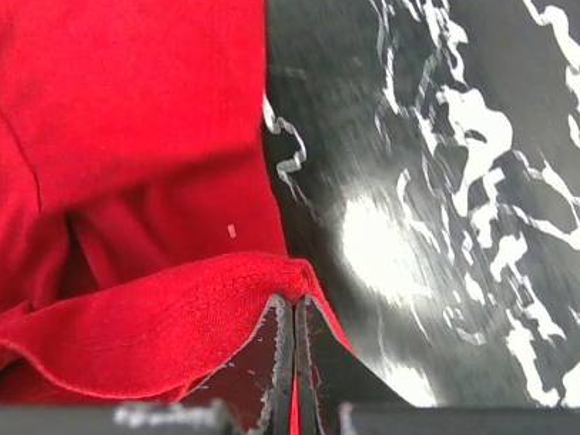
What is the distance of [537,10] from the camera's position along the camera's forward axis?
260mm

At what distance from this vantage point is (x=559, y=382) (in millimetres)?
280

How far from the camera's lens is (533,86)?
0.26m

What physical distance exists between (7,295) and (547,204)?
26.2 cm

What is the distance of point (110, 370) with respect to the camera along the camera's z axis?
7.23 inches

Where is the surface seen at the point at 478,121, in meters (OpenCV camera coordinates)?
(0.090, -0.046, 0.267)

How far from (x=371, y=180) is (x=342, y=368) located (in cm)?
18.6

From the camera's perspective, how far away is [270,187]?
26.3cm

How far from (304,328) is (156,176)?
160 mm

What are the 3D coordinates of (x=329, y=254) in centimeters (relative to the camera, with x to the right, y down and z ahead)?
(2.0, 1.8, 27.6)

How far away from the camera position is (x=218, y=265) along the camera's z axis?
7.37 inches

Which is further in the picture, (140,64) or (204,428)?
(140,64)

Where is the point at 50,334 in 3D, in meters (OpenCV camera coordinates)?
(-0.081, 0.040, 0.189)

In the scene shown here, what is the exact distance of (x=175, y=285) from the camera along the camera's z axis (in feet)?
0.63

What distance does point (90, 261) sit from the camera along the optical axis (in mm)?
262

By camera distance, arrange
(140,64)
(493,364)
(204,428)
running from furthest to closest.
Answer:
(493,364), (140,64), (204,428)

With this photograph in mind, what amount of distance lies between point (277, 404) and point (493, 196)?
0.22 metres

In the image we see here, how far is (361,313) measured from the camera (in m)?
0.28

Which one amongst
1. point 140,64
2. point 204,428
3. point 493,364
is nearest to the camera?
point 204,428

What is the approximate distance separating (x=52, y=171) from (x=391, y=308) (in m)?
0.17

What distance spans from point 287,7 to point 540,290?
18.5 centimetres

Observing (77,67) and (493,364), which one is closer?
(77,67)

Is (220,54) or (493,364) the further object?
(493,364)
